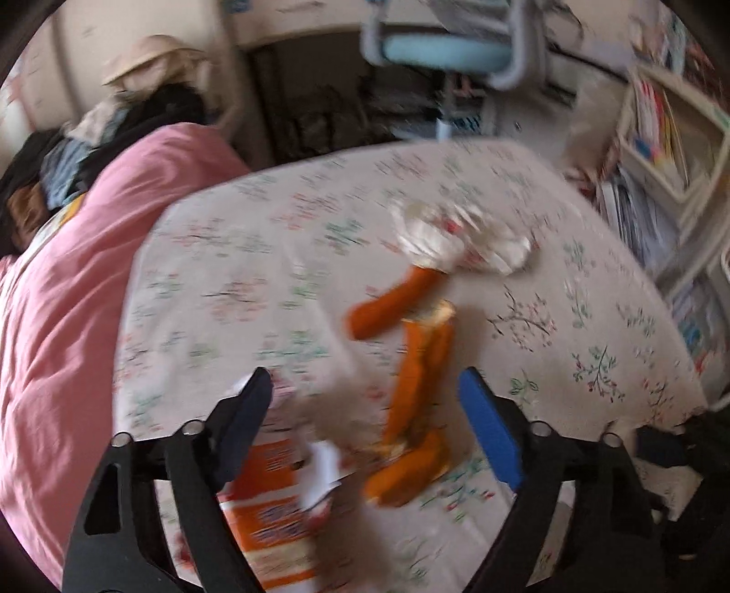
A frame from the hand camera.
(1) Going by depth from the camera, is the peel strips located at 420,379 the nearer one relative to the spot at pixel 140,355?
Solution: yes
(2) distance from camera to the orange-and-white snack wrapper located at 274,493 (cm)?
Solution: 11.0 cm
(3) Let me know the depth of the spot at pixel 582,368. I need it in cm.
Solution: 14.6 cm
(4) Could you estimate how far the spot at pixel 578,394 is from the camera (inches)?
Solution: 5.4 in
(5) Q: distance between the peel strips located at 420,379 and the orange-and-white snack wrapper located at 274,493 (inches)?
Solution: 3.7 in
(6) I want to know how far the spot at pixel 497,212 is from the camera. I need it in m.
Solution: 0.235 m
